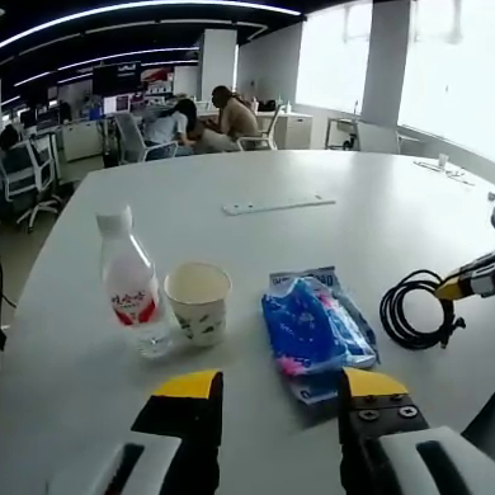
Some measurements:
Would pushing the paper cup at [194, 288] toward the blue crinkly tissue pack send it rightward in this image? yes
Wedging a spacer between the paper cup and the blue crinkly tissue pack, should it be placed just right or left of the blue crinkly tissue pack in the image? left
